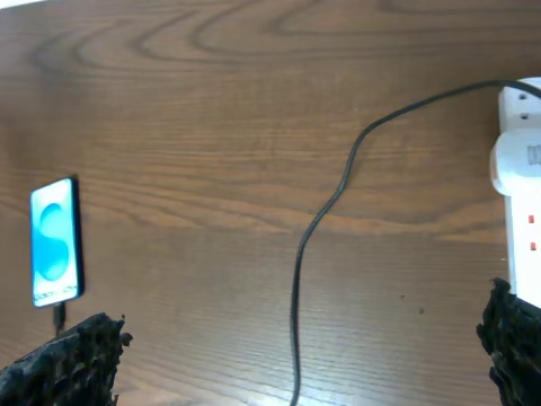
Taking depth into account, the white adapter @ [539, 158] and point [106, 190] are 467 mm apart.
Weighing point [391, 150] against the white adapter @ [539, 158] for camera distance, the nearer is the white adapter @ [539, 158].
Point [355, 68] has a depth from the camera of 390 mm.
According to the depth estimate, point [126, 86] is 499 mm from the camera.
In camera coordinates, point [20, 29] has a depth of 604 mm.
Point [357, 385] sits 332 mm from the camera.
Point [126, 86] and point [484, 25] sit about 433 mm from each other.
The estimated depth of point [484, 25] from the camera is 350 mm.
